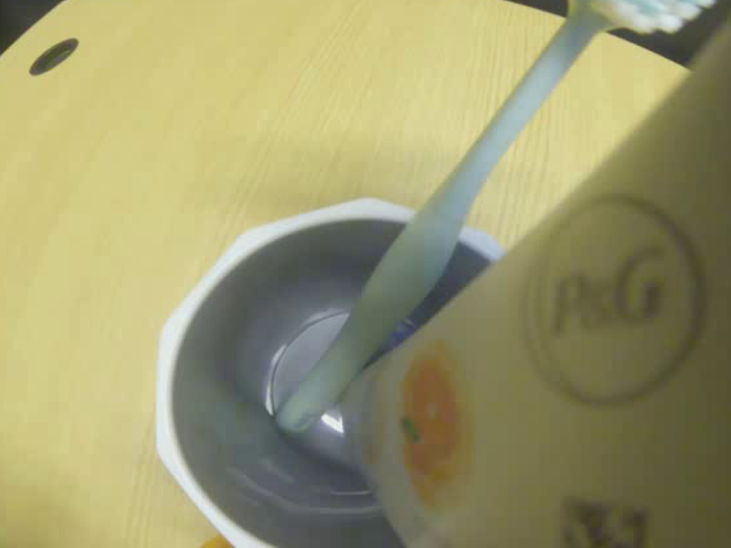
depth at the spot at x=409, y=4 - 24.1 cm
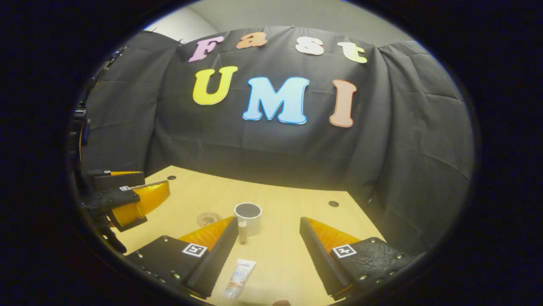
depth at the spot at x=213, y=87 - 68.0 cm
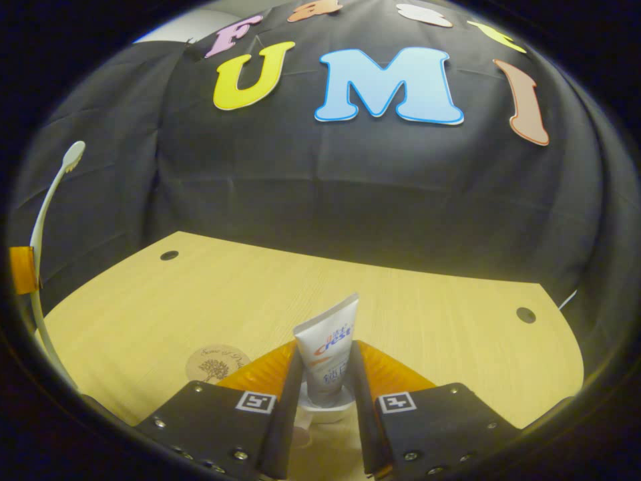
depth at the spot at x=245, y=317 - 27.6 cm
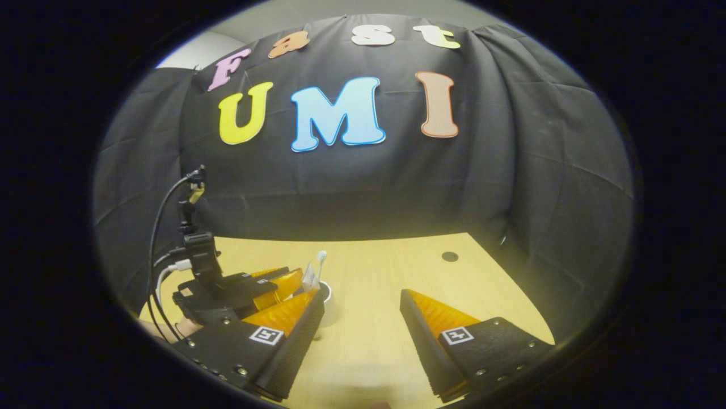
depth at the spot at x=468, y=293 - 31.3 cm
